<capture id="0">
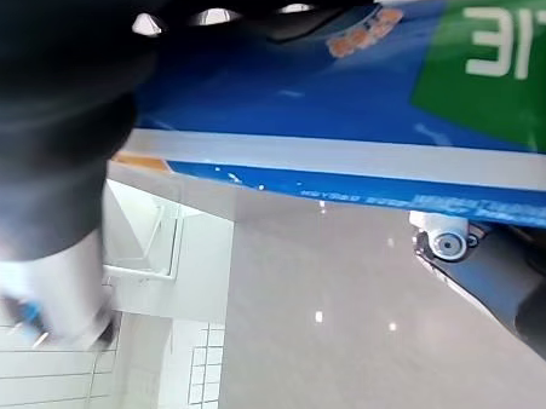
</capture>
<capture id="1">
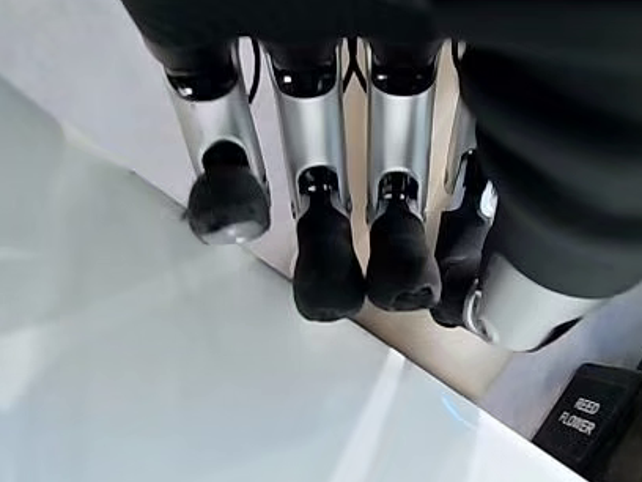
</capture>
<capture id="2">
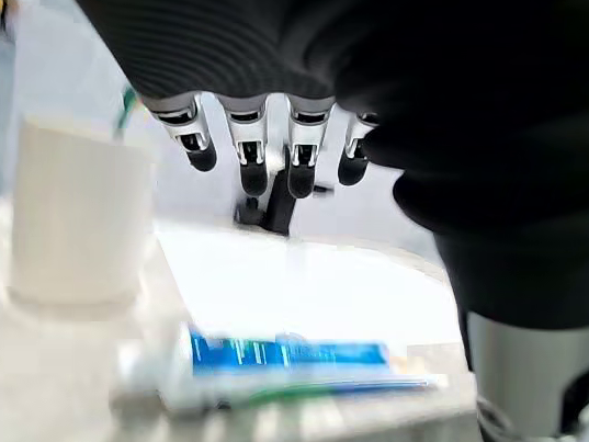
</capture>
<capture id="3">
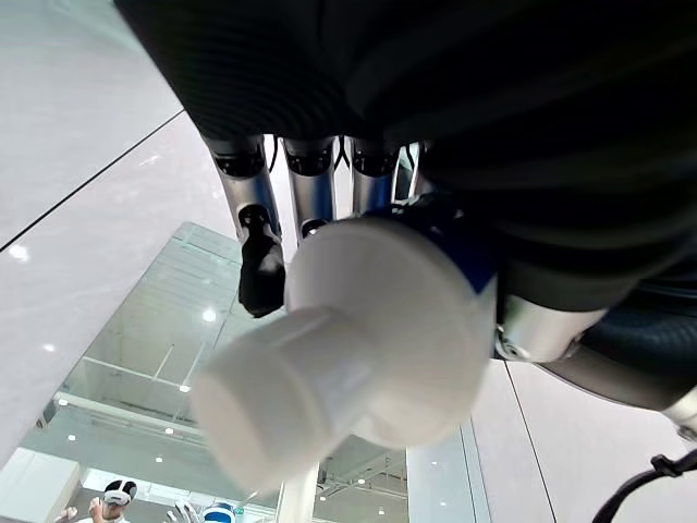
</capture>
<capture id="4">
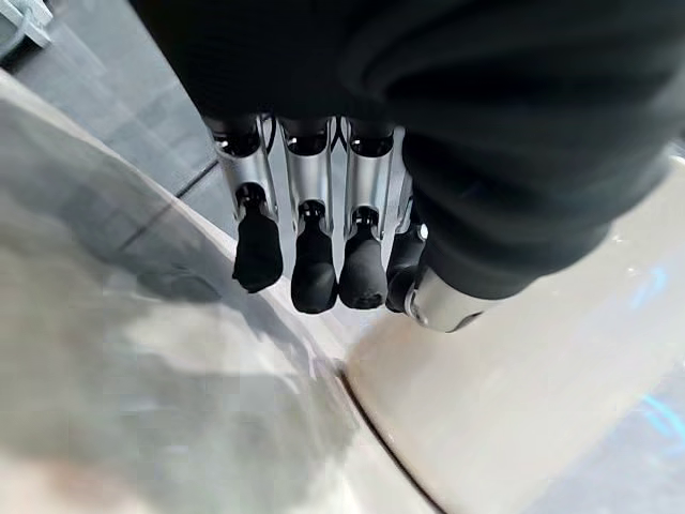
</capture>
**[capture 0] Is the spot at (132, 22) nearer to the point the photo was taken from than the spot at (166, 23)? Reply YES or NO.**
YES

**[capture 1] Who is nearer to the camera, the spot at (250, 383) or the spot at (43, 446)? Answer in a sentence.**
The spot at (43, 446) is closer.

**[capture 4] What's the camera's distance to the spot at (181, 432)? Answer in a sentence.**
It's 2.5 inches away.

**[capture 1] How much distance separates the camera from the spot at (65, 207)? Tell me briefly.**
5.8 inches, roughly.

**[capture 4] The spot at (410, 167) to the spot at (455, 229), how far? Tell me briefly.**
Just about 0.6 inches.

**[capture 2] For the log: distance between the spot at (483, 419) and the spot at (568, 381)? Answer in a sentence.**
It comes to 1.1 inches.

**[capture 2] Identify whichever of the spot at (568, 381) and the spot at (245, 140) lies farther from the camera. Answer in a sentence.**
It's the spot at (245, 140).

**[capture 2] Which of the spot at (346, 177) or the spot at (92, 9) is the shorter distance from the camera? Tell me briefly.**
Closer: the spot at (92, 9)

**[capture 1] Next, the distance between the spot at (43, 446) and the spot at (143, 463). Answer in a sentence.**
My estimate is 0.6 inches.

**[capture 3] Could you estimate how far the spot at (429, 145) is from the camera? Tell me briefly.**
2.6 inches, roughly.

